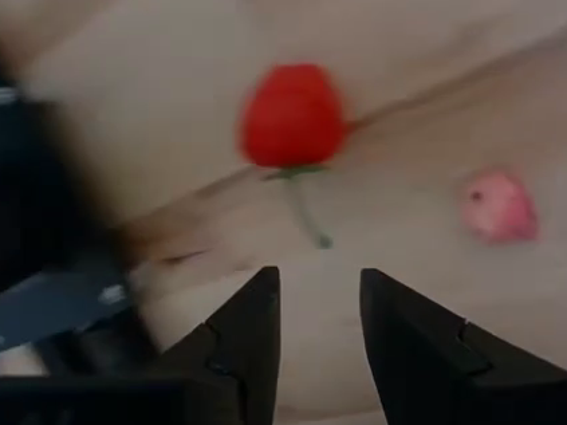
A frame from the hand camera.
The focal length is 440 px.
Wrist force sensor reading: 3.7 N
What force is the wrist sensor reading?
3.7 N
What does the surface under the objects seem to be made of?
It seems to be made of wood.
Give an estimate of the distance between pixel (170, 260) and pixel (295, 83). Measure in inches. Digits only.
4.7
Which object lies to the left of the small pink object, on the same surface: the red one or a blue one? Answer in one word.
Red
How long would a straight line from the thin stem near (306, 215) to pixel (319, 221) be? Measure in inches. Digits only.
0.3
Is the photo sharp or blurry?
Blurry
